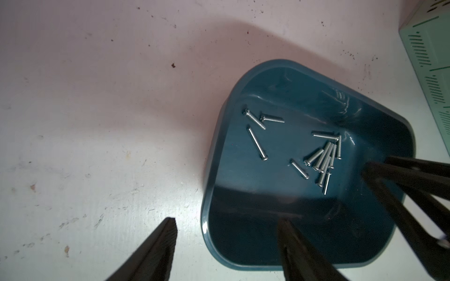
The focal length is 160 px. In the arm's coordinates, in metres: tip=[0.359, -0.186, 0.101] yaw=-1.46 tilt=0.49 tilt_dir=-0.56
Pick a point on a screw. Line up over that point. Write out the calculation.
Screw: at (264, 157)
Where the gripper would land: (200, 179)
Error right in the picture: about 0.080 m
Error up in the picture: about 0.019 m
Picture right, in the arm's axes = (cos(yaw), sin(yaw)) = (cos(-1.46), sin(-1.46)) = (0.111, -0.994)
Picture up, in the arm's axes = (-sin(yaw), cos(yaw)) = (0.994, 0.111)
Move = error right * picture right + error up * picture up = 0.080 * (0.111, -0.994) + 0.019 * (0.994, 0.111) = (0.028, -0.077) m
Target = tip + move = (0.359, -0.186) + (0.028, -0.077) = (0.387, -0.263) m
Length of the move = sqrt(0.028^2 + (-0.077)^2) = 0.082 m
Lined up before moving (within 0.02 m)? 0.082 >= 0.02, so no
